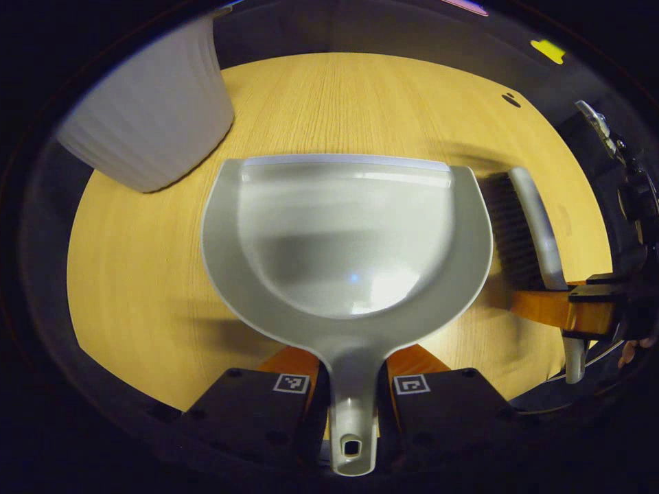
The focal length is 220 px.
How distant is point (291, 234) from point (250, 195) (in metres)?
0.050

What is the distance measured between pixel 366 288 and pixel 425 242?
0.186 ft

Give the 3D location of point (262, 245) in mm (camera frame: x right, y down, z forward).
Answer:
(-48, -2, 153)

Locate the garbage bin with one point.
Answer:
(146,130)

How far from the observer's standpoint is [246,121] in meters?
0.193

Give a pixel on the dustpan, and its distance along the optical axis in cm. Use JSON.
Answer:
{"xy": [345, 233], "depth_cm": 15.2}

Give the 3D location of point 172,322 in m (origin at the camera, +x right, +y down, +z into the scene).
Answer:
(-0.157, 0.082, 0.163)

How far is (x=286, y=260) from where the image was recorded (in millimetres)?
151

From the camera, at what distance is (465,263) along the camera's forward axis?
0.129 metres

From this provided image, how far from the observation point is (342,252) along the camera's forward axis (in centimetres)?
15.1

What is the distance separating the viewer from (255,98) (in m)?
0.199

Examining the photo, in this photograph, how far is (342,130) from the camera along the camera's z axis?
184mm

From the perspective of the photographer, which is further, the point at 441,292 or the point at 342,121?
the point at 342,121

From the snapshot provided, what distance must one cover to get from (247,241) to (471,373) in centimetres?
16.3

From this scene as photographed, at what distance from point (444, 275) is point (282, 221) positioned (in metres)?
0.123

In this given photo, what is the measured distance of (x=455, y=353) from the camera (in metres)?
0.147

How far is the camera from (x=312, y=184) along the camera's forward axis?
0.157 meters

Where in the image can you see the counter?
[139,274]
